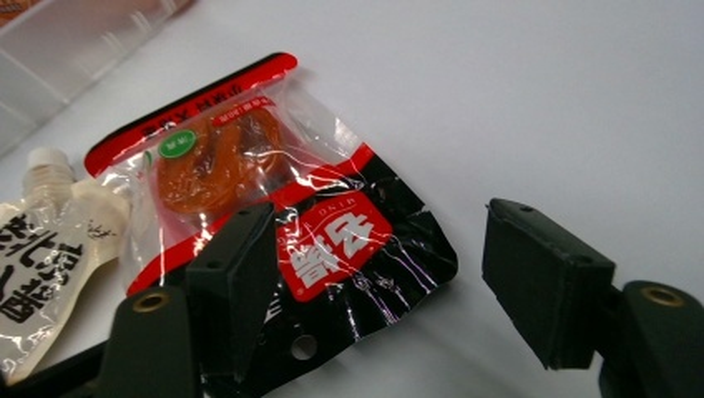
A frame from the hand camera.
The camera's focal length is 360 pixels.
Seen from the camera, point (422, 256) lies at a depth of 11.6 cm.
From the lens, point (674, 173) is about 12.5 cm away.
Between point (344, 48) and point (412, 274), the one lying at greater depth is point (344, 48).
